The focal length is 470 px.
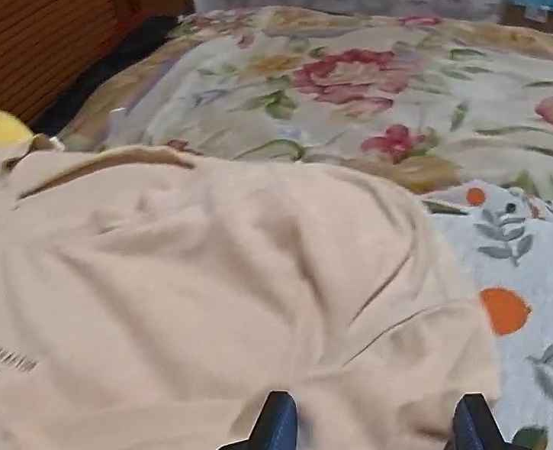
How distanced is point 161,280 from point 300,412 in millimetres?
94

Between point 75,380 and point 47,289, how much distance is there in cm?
6.1

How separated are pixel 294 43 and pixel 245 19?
0.208 m

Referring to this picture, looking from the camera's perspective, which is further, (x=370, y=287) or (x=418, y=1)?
(x=418, y=1)

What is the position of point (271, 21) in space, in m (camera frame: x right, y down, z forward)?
(-0.035, -0.556, 1.217)

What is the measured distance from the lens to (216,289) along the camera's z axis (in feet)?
0.607

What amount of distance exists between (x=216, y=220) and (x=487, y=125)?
0.668 meters

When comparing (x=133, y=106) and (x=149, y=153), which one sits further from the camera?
(x=133, y=106)

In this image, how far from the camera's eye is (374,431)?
0.118 m

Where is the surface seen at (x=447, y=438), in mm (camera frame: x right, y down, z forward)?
(46, 59, 115)

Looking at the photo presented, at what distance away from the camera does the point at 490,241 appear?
6.99 inches

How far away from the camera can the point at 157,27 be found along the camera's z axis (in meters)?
1.217

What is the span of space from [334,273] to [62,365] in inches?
4.65

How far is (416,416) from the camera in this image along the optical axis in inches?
4.64

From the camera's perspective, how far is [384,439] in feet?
0.380

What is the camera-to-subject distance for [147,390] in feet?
0.521

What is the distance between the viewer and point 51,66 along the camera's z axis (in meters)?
1.018

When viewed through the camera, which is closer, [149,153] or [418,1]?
[149,153]

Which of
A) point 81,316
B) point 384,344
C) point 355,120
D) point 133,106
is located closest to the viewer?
point 384,344

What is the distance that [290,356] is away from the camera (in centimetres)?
15.5

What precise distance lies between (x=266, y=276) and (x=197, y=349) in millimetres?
38

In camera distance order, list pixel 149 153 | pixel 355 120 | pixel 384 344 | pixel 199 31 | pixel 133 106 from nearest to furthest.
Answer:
pixel 384 344, pixel 149 153, pixel 355 120, pixel 133 106, pixel 199 31

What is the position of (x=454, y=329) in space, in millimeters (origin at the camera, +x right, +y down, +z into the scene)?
(55, 32, 137)
